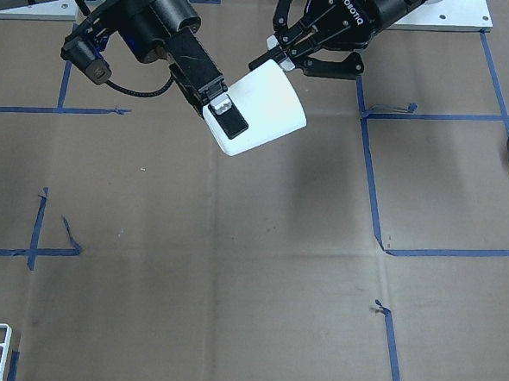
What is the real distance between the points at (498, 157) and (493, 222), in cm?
11.5
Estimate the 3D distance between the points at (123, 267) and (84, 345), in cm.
11.3
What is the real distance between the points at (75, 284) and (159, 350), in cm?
15.1
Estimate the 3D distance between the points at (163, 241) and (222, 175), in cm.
13.4
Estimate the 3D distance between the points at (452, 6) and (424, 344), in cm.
62.0
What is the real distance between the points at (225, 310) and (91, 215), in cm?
24.1
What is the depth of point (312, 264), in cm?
85.1
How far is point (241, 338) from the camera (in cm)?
79.6
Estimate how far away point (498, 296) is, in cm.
83.9
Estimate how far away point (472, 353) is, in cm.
79.9
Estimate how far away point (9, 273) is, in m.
0.828
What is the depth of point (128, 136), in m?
0.942
